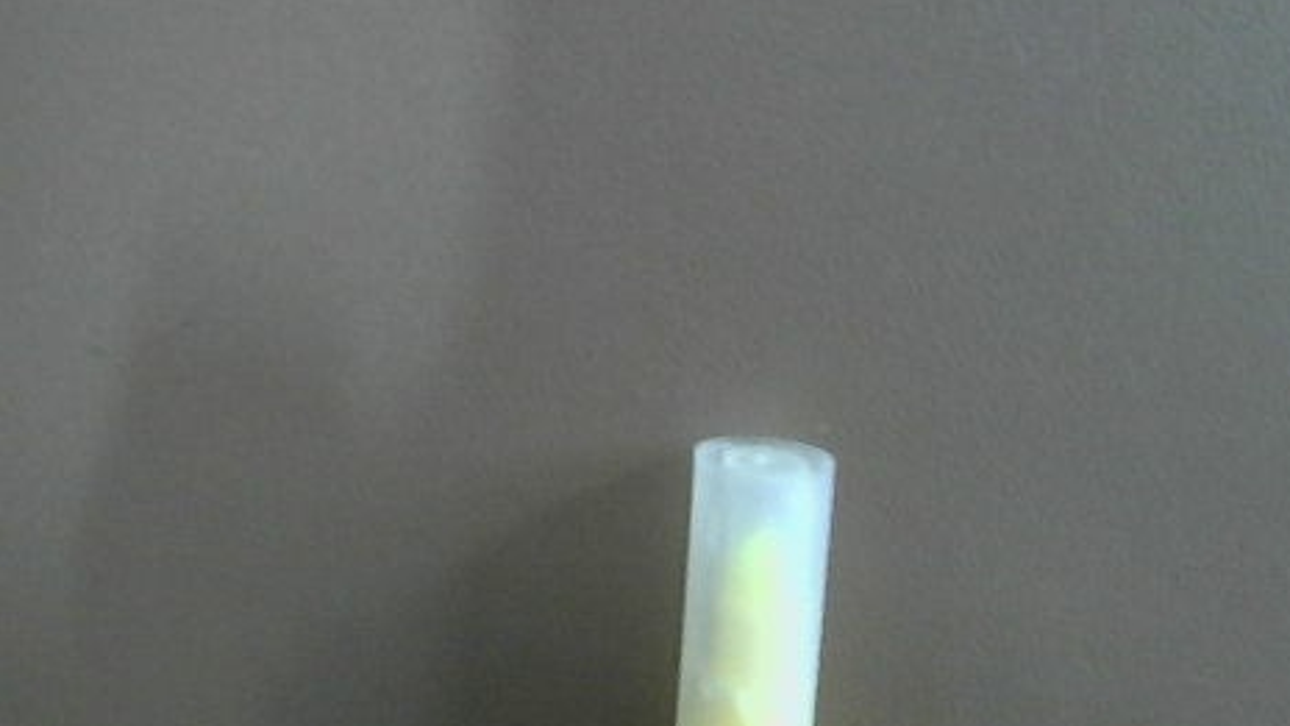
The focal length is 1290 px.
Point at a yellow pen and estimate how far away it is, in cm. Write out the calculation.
Position in the image: (763, 490)
Endpoints: (683, 656), (816, 665)
Span in pixels = sqrt((816 - 683)^2 + (665 - 656)^2) = 133 px
True span ≈ 1.5 cm
Distance = focal length * true span / span in pixels = 1290 * 1.5 / 133 = 14.5 cm
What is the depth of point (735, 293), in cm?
15.0
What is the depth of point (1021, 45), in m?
0.147
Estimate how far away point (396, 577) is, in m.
0.153
